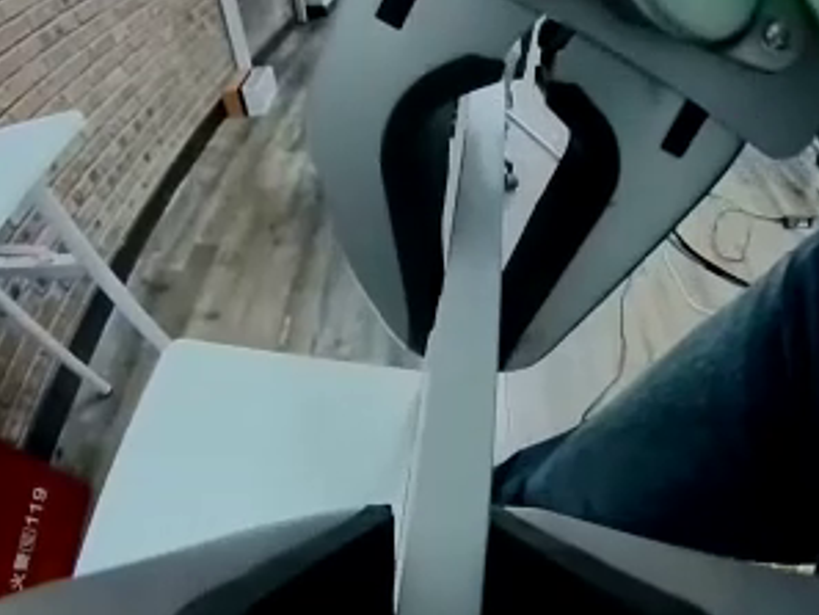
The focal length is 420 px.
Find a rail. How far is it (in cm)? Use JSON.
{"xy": [450, 392], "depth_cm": 9.8}
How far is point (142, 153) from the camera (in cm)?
122.7
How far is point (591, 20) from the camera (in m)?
0.069
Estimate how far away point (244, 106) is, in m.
1.725
